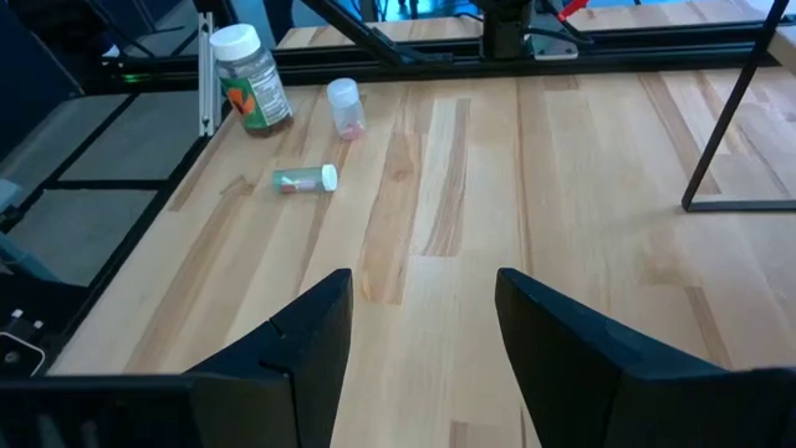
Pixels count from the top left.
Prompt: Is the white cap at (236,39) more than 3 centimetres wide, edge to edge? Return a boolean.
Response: true

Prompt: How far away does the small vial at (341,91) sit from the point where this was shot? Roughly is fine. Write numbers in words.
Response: forty-two centimetres

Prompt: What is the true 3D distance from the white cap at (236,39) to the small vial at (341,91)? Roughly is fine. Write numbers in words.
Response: twelve centimetres

